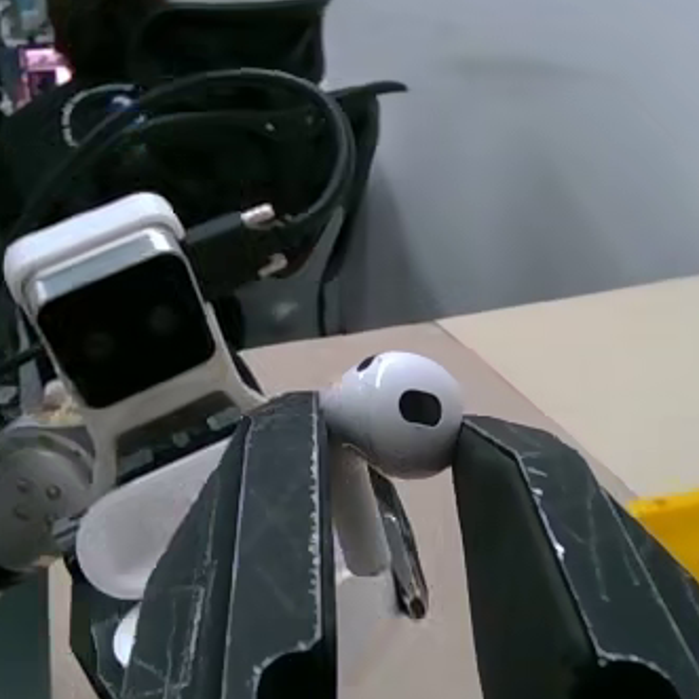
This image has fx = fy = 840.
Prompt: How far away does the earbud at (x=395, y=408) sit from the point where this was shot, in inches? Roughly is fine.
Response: It's roughly 4 in from the lens.

